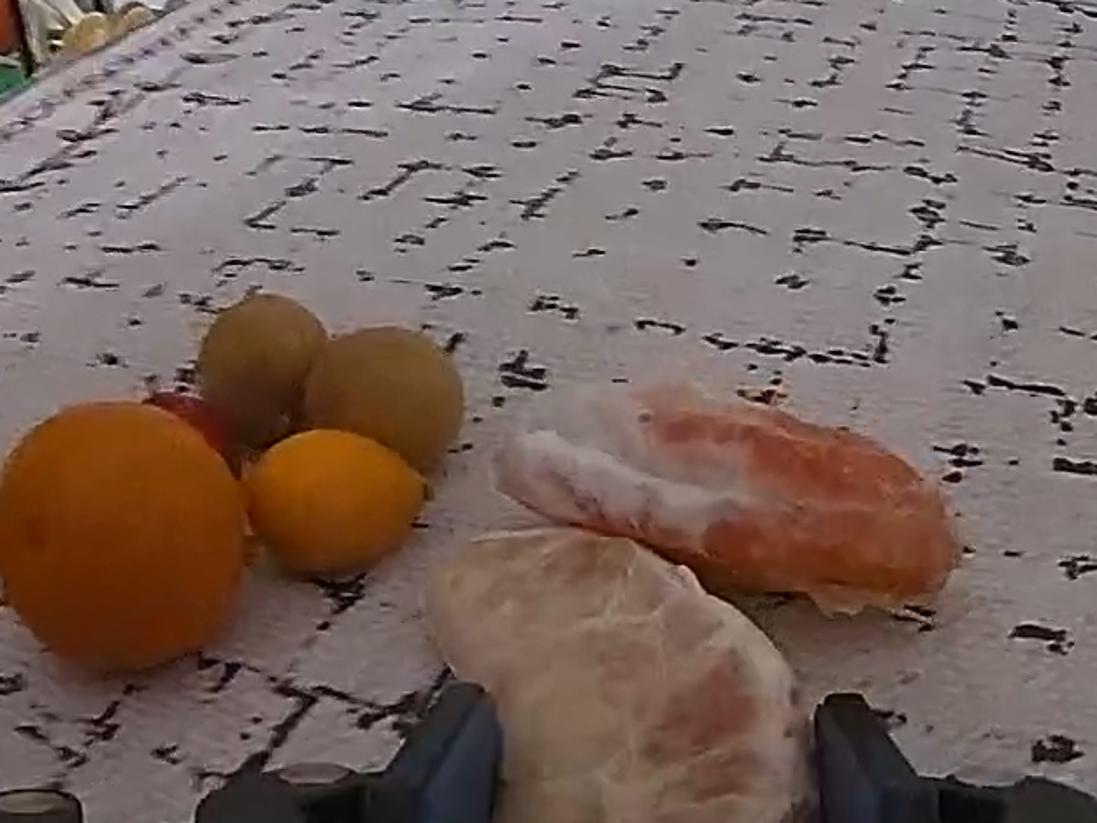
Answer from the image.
Query: How much jaw opening does the small citrus at (x=337, y=500) require? Roughly is fine.
Result: approx. 26 mm
Query: Between the small citrus at (x=337, y=500) and the small orange at (x=113, y=508), how far is it? Roughly is fine.
Result: approx. 38 mm
Query: What's the range from the camera to the small citrus at (x=337, y=500)? Roughly is fine.
Result: approx. 202 mm
Query: Can you tell how far the small orange at (x=113, y=508) is from the camera? Roughly is fine.
Result: approx. 176 mm
